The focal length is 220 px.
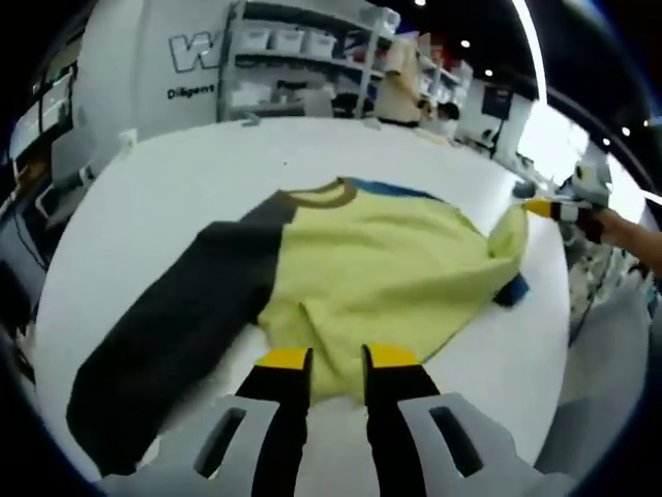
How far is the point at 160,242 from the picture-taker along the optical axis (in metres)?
0.20

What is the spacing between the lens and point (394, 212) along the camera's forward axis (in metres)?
0.31

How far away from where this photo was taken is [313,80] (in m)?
2.21

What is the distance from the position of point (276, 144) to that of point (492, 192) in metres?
0.71

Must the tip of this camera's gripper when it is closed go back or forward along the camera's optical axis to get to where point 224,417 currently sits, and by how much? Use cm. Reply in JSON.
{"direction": "back", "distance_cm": 7.6}

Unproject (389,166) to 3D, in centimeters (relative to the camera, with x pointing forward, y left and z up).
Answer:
(51.3, -13.4, 20.4)

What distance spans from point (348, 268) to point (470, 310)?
0.14m

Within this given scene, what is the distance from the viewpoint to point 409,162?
1.927 ft

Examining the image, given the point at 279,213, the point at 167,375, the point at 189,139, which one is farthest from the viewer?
the point at 189,139

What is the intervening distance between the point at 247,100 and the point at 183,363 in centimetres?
210.5

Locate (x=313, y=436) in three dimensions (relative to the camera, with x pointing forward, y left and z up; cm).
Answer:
(10.3, 1.4, -12.1)

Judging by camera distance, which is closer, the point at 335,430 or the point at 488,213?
the point at 335,430

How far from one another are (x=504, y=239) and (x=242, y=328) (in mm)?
326

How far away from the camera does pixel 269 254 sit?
0.690 feet

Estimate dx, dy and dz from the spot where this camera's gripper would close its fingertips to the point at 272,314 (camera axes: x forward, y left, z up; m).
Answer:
(0.033, 0.045, 0.000)

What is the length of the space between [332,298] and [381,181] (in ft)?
1.01

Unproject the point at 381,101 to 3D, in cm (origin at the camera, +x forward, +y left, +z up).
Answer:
(133.1, -33.3, 106.4)

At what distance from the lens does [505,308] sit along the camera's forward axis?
0.696 feet

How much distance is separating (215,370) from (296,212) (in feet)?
0.67

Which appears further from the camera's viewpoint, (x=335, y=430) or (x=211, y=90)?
(x=211, y=90)

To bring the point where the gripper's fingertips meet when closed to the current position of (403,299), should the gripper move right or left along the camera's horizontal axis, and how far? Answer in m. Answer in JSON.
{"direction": "right", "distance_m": 0.065}

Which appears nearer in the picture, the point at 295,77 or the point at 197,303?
the point at 197,303

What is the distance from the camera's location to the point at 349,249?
0.24m

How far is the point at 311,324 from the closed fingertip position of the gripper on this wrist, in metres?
0.04

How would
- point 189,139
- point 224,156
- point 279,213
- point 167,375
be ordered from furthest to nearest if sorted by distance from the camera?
point 189,139, point 224,156, point 279,213, point 167,375

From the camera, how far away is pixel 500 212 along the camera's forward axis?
46.4 cm

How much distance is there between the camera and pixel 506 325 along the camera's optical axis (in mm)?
191
